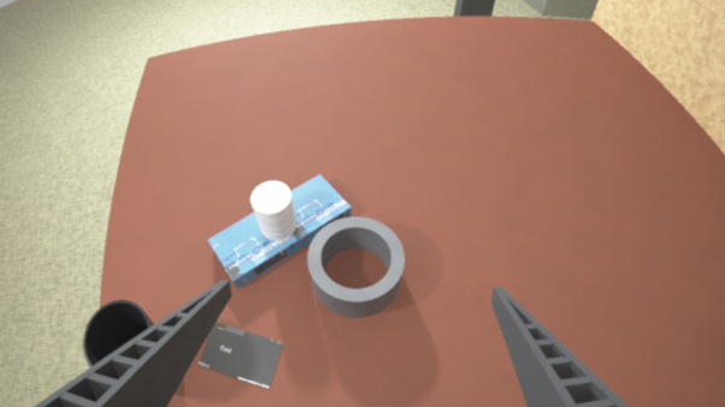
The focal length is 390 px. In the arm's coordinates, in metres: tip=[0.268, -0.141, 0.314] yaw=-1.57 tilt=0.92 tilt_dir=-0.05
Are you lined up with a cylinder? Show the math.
Cylinder: pixel (273, 210)
Where the gripper would land, going straight down: (357, 406)
Gap right in the picture ≈ -0.099 m
Gap up in the picture ≈ 0.185 m
Picture right, in the arm's axes = (cos(yaw), sin(yaw)) = (cos(-1.57), sin(-1.57)) = (0.001, -1.000)
Picture up, in the arm's axes = (-sin(yaw), cos(yaw)) = (1.000, 0.001)
Move = gap right * picture right + gap up * picture up = -0.099 * (0.001, -1.000) + 0.185 * (1.000, 0.001) = (0.185, 0.099) m
Goal = tip + move = (0.268, -0.141) + (0.185, 0.099) = (0.453, -0.042) m
Distance to move = sqrt(0.185^2 + 0.099^2) = 0.210 m
Lined up (within 0.02 m)? 0.210 >= 0.02, so no
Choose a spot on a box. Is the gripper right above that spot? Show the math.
Box: pixel (265, 253)
Where the gripper would land, going straight down: (357, 406)
Gap right in the picture ≈ -0.115 m
Gap up in the picture ≈ 0.162 m
Picture right, in the arm's axes = (cos(yaw), sin(yaw)) = (cos(-1.57), sin(-1.57)) = (0.001, -1.000)
Picture up, in the arm's axes = (-sin(yaw), cos(yaw)) = (1.000, 0.001)
Move = gap right * picture right + gap up * picture up = -0.115 * (0.001, -1.000) + 0.162 * (1.000, 0.001) = (0.162, 0.115) m
Goal = tip + move = (0.268, -0.141) + (0.162, 0.115) = (0.430, -0.026) m
Distance to move = sqrt(0.162^2 + 0.115^2) = 0.199 m
Lined up (within 0.02 m)? 0.199 >= 0.02, so no
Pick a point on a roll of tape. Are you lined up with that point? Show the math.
Roll of tape: pixel (355, 240)
Where the gripper would land, going straight down: (357, 406)
Gap right in the picture ≈ -0.011 m
Gap up in the picture ≈ 0.189 m
Picture right, in the arm's axes = (cos(yaw), sin(yaw)) = (cos(-1.57), sin(-1.57)) = (0.001, -1.000)
Picture up, in the arm's axes = (-sin(yaw), cos(yaw)) = (1.000, 0.001)
Move = gap right * picture right + gap up * picture up = -0.011 * (0.001, -1.000) + 0.189 * (1.000, 0.001) = (0.189, 0.011) m
Goal = tip + move = (0.268, -0.141) + (0.189, 0.011) = (0.457, -0.130) m
Distance to move = sqrt(0.189^2 + 0.011^2) = 0.189 m
Lined up (within 0.02 m)? 0.189 >= 0.02, so no
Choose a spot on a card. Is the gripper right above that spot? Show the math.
Card: pixel (241, 354)
Where the gripper would land, going straight down: (357, 406)
Gap right in the picture ≈ -0.128 m
Gap up in the picture ≈ 0.045 m
Picture right, in the arm's axes = (cos(yaw), sin(yaw)) = (cos(-1.57), sin(-1.57)) = (0.001, -1.000)
Picture up, in the arm's axes = (-sin(yaw), cos(yaw)) = (1.000, 0.001)
Move = gap right * picture right + gap up * picture up = -0.128 * (0.001, -1.000) + 0.045 * (1.000, 0.001) = (0.045, 0.128) m
Goal = tip + move = (0.268, -0.141) + (0.045, 0.128) = (0.313, -0.013) m
Distance to move = sqrt(0.045^2 + 0.128^2) = 0.136 m
Lined up (within 0.02 m)? 0.136 >= 0.02, so no
